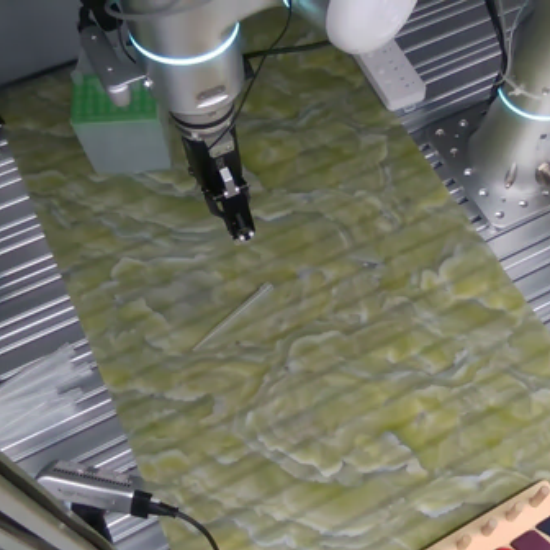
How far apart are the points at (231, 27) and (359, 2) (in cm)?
13.8
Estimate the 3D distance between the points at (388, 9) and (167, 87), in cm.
22.4
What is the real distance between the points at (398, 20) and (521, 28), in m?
0.412
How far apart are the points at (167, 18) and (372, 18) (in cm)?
17.2
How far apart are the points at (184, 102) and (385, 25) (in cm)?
21.1
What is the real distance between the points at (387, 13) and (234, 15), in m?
0.145
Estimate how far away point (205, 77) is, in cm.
70.2
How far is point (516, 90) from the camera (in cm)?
105.5
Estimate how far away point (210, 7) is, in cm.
63.9
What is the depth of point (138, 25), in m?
0.653
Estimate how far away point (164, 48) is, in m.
0.665
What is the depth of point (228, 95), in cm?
74.1
